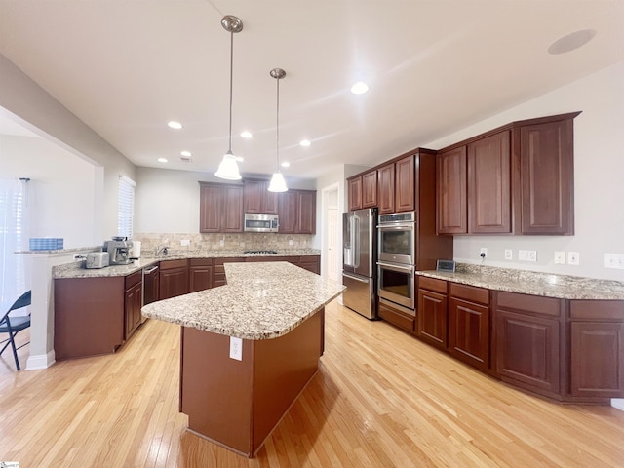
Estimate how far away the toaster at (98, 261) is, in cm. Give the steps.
Edges: (85, 260), (109, 260)
Real size ≈ 28.6 cm
Size in the image = 109 − 85 = 24 px
Focal length ≈ 250 px
Distance = focal length × real size ÷ size in the image = 250 × 28.6 ÷ 24 = 297.9 cm
